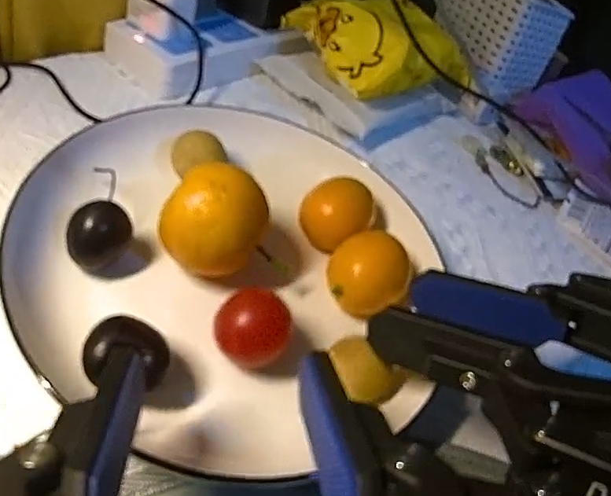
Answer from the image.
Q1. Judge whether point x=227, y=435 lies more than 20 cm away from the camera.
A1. No.

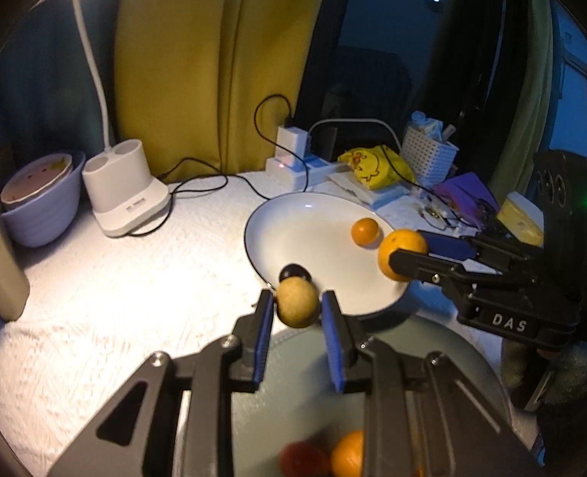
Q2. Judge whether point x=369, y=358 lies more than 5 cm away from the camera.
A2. Yes.

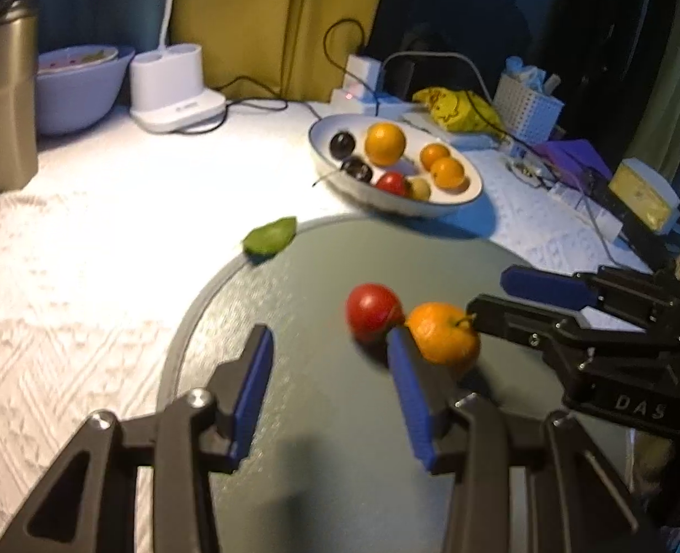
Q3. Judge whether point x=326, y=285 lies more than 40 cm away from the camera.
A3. No.

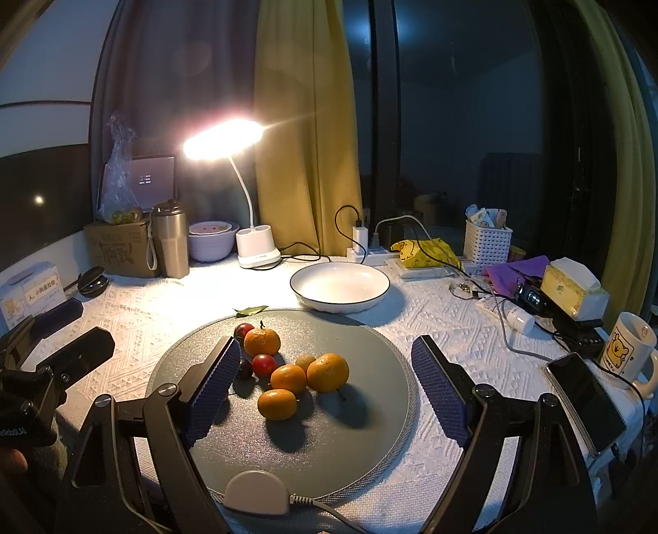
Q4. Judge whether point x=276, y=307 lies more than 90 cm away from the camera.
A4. No.

